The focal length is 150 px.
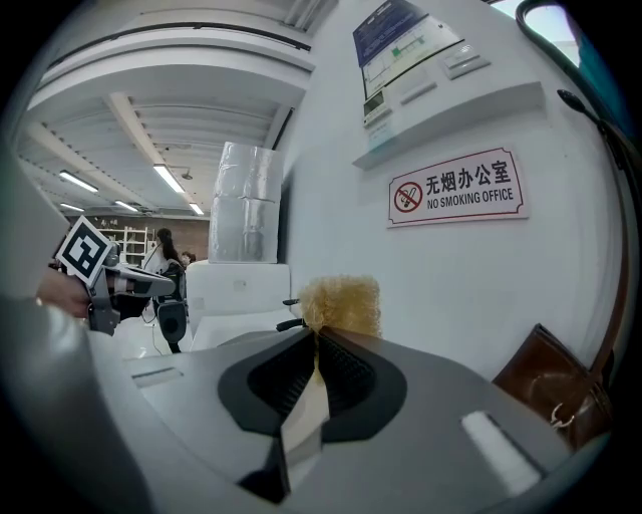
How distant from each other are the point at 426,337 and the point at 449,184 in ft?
0.904

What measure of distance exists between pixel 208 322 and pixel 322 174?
2.534ft

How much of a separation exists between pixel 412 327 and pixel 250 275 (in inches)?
26.91

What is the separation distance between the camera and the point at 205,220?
3899 millimetres

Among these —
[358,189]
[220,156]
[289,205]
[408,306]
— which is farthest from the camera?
[220,156]

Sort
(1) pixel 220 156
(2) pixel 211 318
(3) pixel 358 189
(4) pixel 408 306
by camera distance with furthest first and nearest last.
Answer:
(1) pixel 220 156
(2) pixel 211 318
(3) pixel 358 189
(4) pixel 408 306

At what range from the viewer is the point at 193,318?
21.48 inches

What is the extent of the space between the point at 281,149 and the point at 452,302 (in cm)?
171.4

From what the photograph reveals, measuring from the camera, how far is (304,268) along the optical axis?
65.6 centimetres

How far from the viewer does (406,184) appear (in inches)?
10.76

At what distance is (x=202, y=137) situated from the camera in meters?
1.483

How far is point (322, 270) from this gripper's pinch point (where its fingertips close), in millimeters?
429

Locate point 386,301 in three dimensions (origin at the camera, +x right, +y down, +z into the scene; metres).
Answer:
(0.148, 0.106, 0.306)

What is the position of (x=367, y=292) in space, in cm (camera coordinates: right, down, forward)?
(3.9, 3.2, 11.7)

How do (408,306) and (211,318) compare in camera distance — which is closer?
(408,306)

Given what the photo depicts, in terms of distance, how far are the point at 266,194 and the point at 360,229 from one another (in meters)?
0.625

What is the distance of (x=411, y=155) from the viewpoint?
0.257 meters

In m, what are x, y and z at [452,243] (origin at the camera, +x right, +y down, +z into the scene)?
(0.219, -0.016, 0.199)

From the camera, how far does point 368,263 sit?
35.9 centimetres

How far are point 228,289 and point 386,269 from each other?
2.217 feet

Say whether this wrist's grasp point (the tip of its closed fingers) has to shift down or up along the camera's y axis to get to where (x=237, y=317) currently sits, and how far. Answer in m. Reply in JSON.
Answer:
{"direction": "down", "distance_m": 0.238}

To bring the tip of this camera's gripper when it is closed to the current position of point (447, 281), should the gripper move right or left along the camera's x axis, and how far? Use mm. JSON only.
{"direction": "right", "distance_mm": 219}

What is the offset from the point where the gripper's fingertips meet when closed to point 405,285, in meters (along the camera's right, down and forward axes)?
(0.178, 0.011, 0.165)

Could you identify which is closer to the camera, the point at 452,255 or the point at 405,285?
the point at 452,255

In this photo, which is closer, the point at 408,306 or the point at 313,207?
the point at 408,306

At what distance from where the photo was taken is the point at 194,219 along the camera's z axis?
372.7cm

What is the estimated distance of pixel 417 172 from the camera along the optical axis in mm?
249
